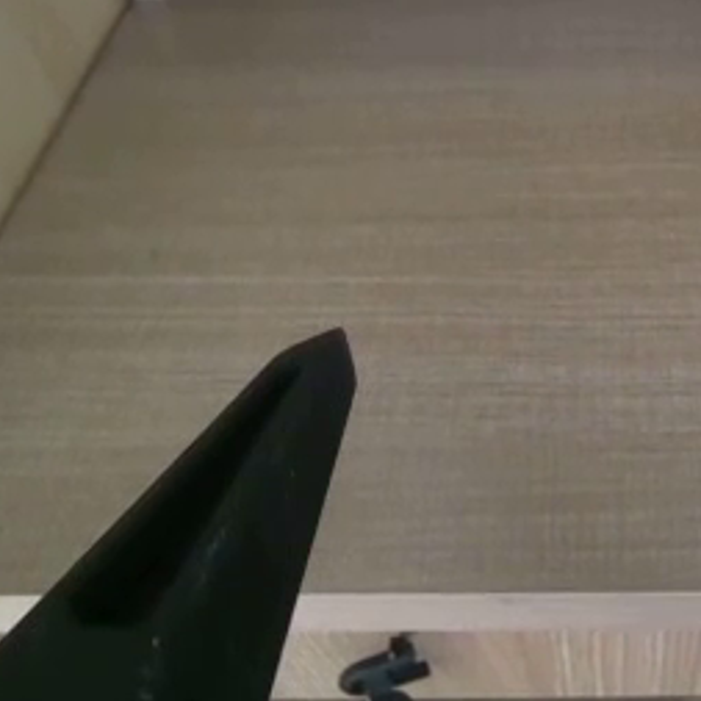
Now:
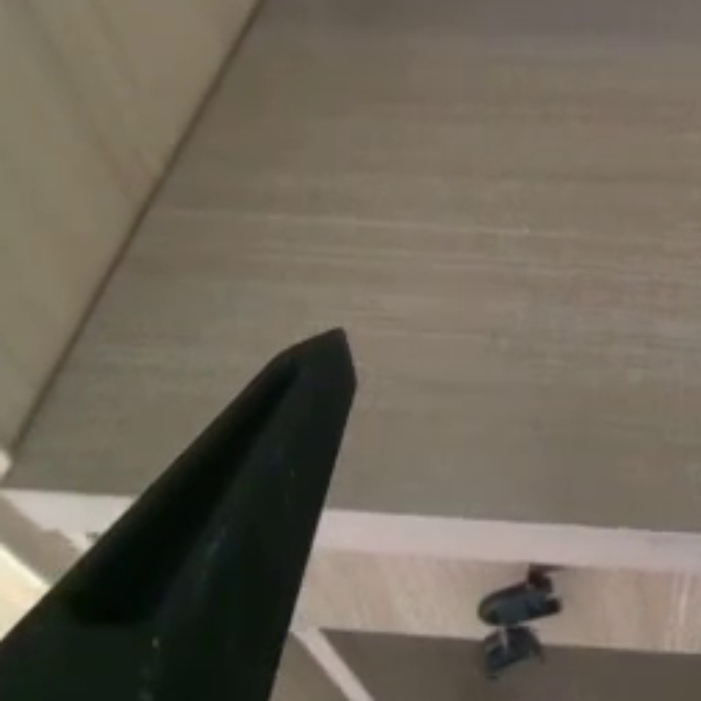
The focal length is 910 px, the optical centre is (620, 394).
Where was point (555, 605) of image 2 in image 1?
[424, 669]
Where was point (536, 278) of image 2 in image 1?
[386, 328]
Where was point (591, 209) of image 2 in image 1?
[445, 251]
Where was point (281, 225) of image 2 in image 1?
[118, 288]
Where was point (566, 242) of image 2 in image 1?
[419, 288]
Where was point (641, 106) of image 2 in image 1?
[500, 139]
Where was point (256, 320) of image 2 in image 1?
[88, 391]
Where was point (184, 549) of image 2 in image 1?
on the gripper
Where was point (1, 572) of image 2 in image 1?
out of view
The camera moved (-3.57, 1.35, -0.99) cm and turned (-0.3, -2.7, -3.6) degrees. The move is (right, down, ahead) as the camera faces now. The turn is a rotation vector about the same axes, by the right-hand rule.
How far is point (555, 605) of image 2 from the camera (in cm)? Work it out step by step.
Match in image 1: (424, 669)
Lens distortion: small
Without the rotation = (424, 669) rotated by (0.3, 2.7, 3.6) degrees = (452, 650)
Shift in x = 452 − 555 = -103 px
Pixels from centre = 452 − 620 = -168 px
Depth = (focal length × move right − pixels from centre × move ahead) ÷ shift = (910 × (-3.57) − (-168) × (-0.99)) ÷ (-103) = (-3248.7 − 166.32) ÷ (-103) = -3415.02 ÷ (-103) = 33.2 cm
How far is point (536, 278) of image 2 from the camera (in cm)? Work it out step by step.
Match in image 1: (386, 328)
Lens distortion: small
Without the rotation = (386, 328) rotated by (0.3, 2.7, 3.6) degrees = (436, 311)
Shift in x = 436 − 536 = -100 px
Pixels from centre = 436 − 620 = -184 px
Depth = (focal length × move right − pixels from centre × move ahead) ÷ shift = (910 × (-3.57) − (-184) × (-0.99)) ÷ (-100) = (-3248.7 − 182.16) ÷ (-100) = -3430.86 ÷ (-100) = 34.3 cm
